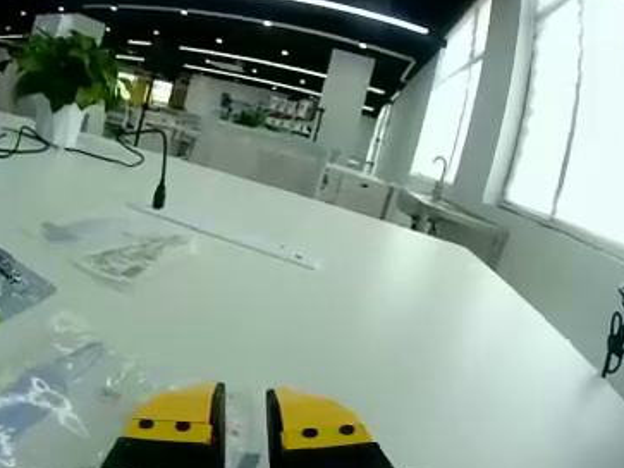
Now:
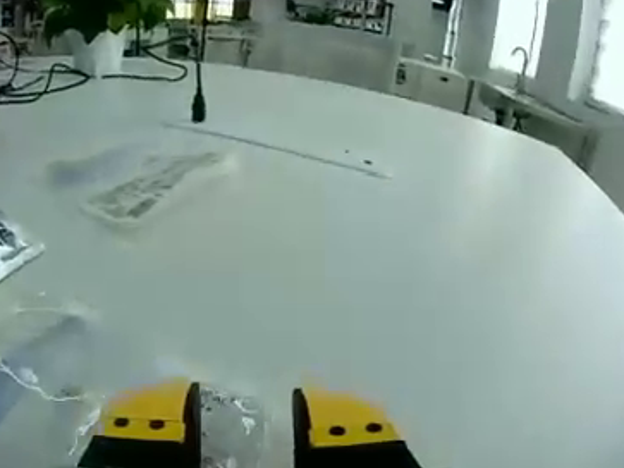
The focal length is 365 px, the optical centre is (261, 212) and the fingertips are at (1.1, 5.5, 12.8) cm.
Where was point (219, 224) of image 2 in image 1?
[194, 292]
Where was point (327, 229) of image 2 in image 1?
[275, 303]
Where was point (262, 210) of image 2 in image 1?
[224, 285]
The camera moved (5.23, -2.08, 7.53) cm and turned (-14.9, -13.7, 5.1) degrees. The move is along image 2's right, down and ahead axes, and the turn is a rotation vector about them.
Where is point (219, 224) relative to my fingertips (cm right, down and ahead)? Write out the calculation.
Match in image 1: (194, 292)
Lens distortion: small
Without the rotation = (194, 292) rotated by (14.9, 13.7, -5.1) degrees = (286, 197)
Parallax in x = 286 - 219 = 67 px
Pixels from centre = 286 - 261 = 25 px
Depth = (focal length * move right - pixels from centre * move ahead) / parallax = (365 * 5.23 - 25 * 7.53) / 67 = (1908.95 - 188.25) / 67 = 1720.7 / 67 = 25.7 cm
Right of the camera = (x - centre x) * depth / focal length = (219 - 261) * 25.7 / 365 = -3.0 cm
Down from the camera = (y - centre y) * depth / focal length = (224 - 212) * 25.7 / 365 = 0.8 cm
Offset = (right, down, depth) - fingertips = (-3.0, 0.8, 25.7) - (1.1, 5.5, 12.8) = (-4.1, -4.7, 12.9) cm
Would closing now pinch that exact spot? no
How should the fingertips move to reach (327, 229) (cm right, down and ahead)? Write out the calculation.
Match in image 1: (275, 303)
Lens distortion: small
Without the rotation = (275, 303) rotated by (14.9, 13.7, -5.1) degrees = (368, 202)
Parallax in x = 368 - 327 = 41 px
Pixels from centre = 368 - 261 = 107 px
Depth = (focal length * move right - pixels from centre * move ahead) / parallax = (365 * 5.23 - 107 * 7.53) / 41 = (1908.95 - 805.71) / 41 = 1103.24 / 41 = 26.9 cm
Right of the camera = (x - centre x) * depth / focal length = (327 - 261) * 26.9 / 365 = 4.9 cm
Down from the camera = (y - centre y) * depth / focal length = (229 - 212) * 26.9 / 365 = 1.3 cm
Offset = (right, down, depth) - fingertips = (4.9, 1.3, 26.9) - (1.1, 5.5, 12.8) = (3.8, -4.2, 14.1) cm
Would closing now pinch that exact spot? no
